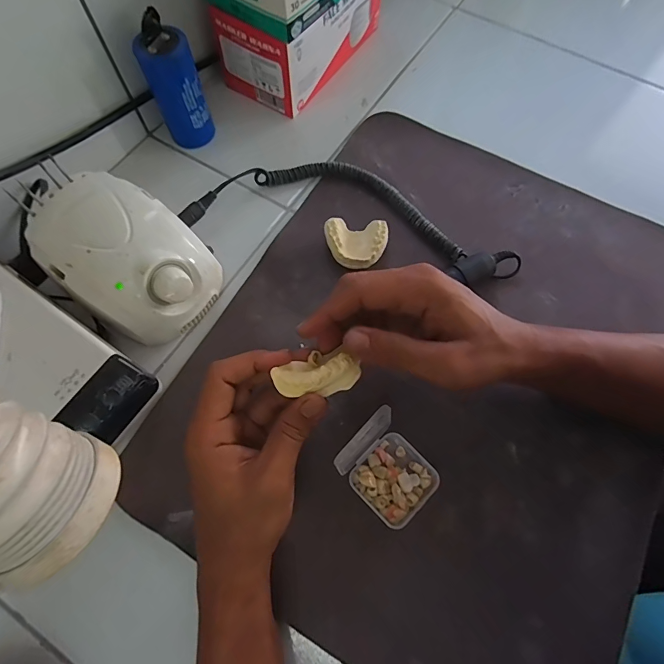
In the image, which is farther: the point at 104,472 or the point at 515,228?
the point at 515,228

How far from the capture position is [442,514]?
0.325 meters

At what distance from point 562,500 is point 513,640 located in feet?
0.355

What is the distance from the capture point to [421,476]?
319 mm

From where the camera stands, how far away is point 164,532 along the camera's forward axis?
0.989 feet

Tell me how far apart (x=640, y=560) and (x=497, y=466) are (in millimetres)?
116

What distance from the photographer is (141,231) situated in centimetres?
31.7

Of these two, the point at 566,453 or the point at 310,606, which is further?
the point at 566,453

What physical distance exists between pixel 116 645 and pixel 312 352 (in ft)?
0.849

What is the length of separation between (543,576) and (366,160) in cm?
42.3

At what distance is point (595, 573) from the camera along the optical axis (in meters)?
0.296

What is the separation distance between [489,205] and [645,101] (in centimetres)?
32.1

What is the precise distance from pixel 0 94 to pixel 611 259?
24.25 inches

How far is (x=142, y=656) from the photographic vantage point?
0.296 metres

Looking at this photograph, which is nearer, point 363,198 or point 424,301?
point 424,301

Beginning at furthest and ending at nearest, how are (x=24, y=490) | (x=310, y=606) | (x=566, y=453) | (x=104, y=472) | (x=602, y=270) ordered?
(x=602, y=270), (x=566, y=453), (x=310, y=606), (x=104, y=472), (x=24, y=490)

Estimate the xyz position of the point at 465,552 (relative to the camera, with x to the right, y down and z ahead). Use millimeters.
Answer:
(107, 176, 315)

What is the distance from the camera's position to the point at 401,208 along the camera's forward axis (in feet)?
1.328

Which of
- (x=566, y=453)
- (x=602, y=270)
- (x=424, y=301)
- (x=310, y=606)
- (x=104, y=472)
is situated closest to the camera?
(x=104, y=472)

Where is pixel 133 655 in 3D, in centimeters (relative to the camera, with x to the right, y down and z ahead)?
(-14.7, 24.0, 29.2)

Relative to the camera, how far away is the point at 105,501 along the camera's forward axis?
17.4cm

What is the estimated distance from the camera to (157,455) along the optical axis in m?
0.326

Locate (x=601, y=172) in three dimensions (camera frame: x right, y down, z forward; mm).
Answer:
(461, -273, 675)
